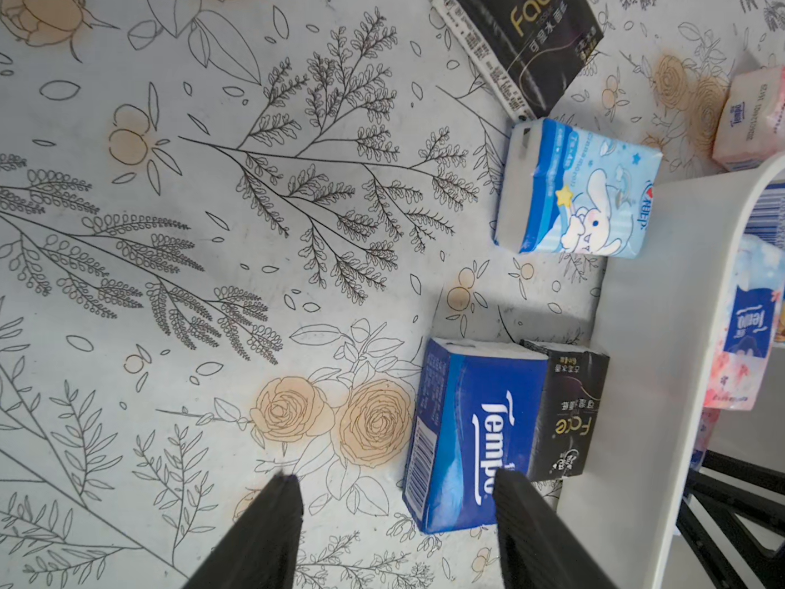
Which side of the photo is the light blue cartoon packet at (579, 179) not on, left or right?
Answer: left
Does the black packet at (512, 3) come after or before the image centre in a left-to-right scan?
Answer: after
